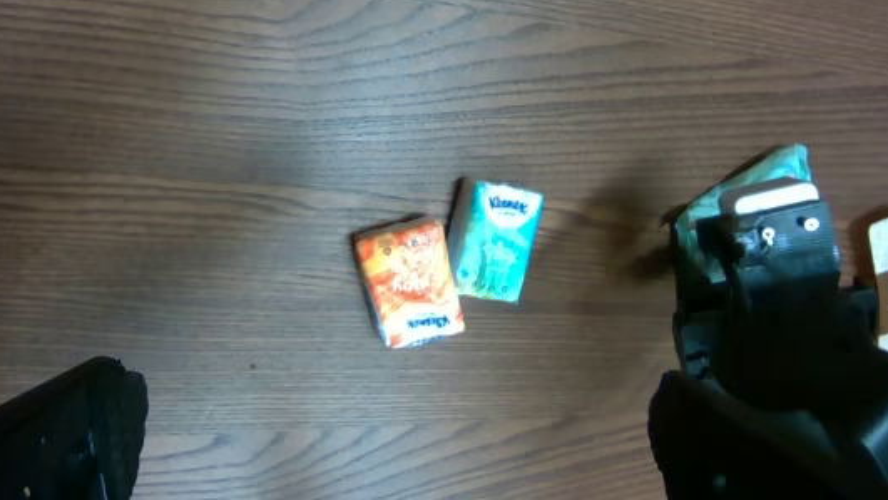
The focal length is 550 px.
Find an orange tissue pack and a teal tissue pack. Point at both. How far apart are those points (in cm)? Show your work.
Orange tissue pack: pixel (403, 263), depth ≈ 32.7 cm
Teal tissue pack: pixel (497, 209), depth ≈ 33.8 cm
Offset in the image plane ≈ 6.6 cm
Depth offset = 33.8 - 32.7 = 1.1 cm
Total distance = √(offset in the image plane² + depth offset²) = √(6.6² + 1.1²) = 6.7 cm
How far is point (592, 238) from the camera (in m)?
0.39
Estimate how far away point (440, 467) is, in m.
0.39
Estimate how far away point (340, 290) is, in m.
0.35
